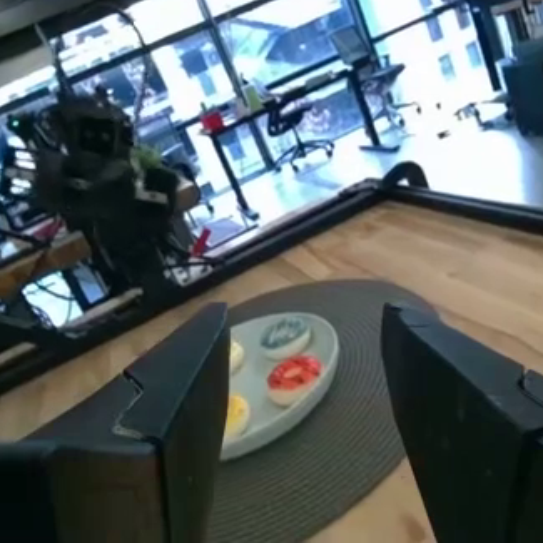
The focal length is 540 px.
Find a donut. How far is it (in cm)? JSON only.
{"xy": [294, 375], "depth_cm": 43.7}
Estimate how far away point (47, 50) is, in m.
3.833
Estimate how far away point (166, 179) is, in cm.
61.4
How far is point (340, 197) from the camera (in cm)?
85.4
